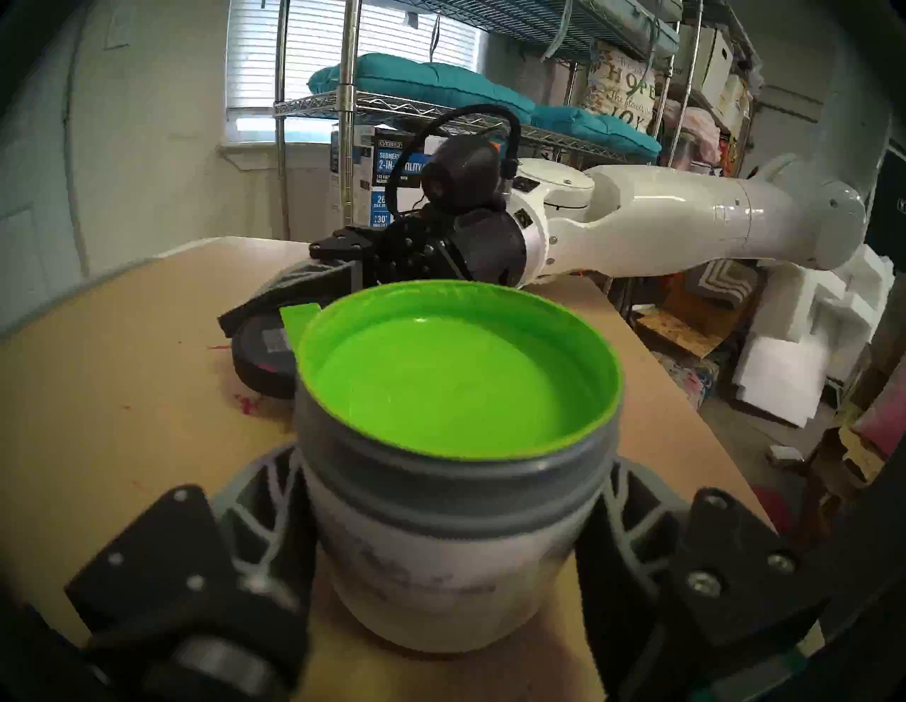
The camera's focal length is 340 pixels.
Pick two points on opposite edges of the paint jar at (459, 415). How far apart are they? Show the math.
Actual size ≈ 9.9 cm
Edges: (444, 280), (487, 644)
Size in pixels = √((487 − 444)² + (644 − 280)²) = 367 px
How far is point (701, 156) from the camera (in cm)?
131.1
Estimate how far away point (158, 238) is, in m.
0.776
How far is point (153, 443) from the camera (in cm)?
12.4
